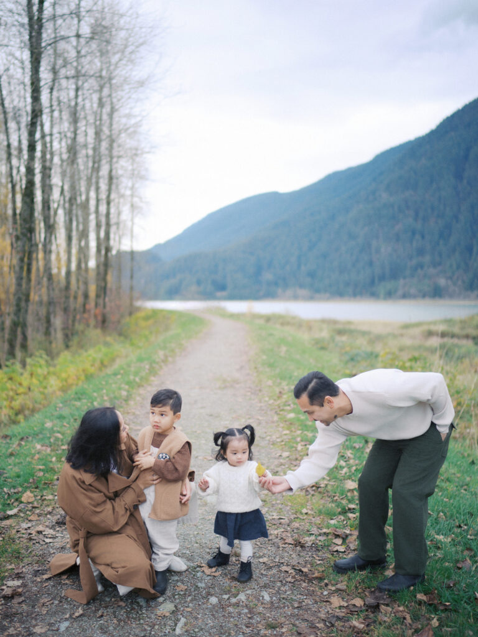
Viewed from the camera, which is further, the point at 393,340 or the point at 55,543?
the point at 393,340

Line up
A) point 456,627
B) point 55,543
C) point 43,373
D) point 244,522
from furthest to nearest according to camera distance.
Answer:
point 43,373 > point 55,543 > point 244,522 > point 456,627

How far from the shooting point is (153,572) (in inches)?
121

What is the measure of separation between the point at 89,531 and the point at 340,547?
7.33ft

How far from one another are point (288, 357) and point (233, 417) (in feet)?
19.3

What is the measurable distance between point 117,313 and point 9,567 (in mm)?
22114

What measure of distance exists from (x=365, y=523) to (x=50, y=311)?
14208 mm

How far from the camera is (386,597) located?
2.98m

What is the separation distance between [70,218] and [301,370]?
1145 cm

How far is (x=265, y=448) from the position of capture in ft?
20.8

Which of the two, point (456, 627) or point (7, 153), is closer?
point (456, 627)

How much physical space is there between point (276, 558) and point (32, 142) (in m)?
11.2

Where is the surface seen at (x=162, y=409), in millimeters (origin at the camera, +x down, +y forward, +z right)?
(695, 3154, -590)

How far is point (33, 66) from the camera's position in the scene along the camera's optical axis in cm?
1001

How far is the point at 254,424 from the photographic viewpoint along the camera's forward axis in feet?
24.6

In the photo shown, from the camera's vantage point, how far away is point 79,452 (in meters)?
2.93

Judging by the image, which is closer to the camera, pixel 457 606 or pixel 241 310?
pixel 457 606

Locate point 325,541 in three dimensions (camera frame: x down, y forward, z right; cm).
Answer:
(210, 387, 82)

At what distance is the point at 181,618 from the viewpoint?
289 cm

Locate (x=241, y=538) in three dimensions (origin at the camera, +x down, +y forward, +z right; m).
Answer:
(1.74, 3.26, 0.02)

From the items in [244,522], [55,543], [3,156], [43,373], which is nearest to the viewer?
[244,522]

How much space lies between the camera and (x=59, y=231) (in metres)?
21.5

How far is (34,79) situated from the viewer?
10.2 meters
